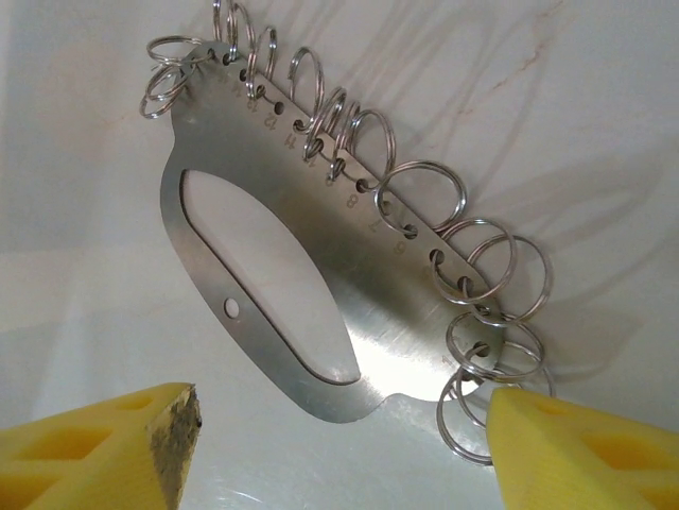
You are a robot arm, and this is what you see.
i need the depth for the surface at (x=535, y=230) ~10.1 cm
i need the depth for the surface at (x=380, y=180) ~12.1 cm
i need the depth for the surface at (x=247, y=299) ~15.3 cm
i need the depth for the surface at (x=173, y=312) ~17.7 cm
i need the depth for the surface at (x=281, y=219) ~14.1 cm
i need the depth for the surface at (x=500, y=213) ~10.5 cm
